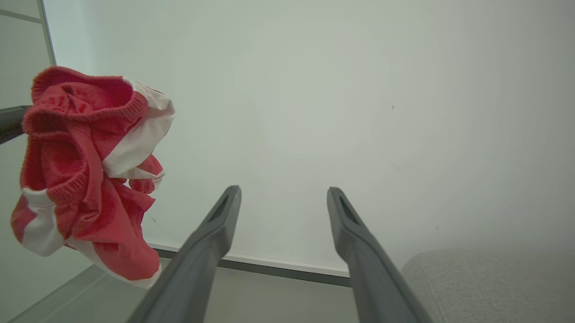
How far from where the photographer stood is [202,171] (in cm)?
77.2

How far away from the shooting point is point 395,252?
675 millimetres

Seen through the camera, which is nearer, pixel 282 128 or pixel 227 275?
pixel 282 128

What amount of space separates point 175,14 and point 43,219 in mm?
708

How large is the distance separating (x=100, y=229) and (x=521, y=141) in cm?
81.2

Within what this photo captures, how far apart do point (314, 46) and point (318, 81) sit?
3.40 inches

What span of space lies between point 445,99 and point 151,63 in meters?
0.865

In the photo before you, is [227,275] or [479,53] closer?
[479,53]

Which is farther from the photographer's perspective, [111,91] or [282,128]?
[282,128]

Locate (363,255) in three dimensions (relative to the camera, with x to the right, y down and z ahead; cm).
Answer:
(2.6, 2.5, 7.1)

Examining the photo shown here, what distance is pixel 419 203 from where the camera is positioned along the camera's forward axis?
2.005 ft

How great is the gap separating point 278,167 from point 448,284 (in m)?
0.499

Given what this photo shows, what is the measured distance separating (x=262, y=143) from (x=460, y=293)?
1.873 ft

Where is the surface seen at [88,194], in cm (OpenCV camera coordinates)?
(-16.1, 1.4, 17.5)

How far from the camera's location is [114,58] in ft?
2.393

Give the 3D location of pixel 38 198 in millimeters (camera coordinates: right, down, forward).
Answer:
(-184, 15, 155)

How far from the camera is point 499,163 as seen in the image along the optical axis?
1.730ft

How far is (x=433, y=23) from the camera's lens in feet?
1.577

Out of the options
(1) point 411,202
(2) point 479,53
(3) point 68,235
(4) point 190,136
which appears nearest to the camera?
(3) point 68,235

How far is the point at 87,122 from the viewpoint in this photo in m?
0.176

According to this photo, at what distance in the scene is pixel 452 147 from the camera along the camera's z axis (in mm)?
547

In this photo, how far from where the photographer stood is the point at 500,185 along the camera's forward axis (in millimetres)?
541

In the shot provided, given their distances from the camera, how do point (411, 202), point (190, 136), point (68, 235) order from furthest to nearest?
point (190, 136) > point (411, 202) > point (68, 235)
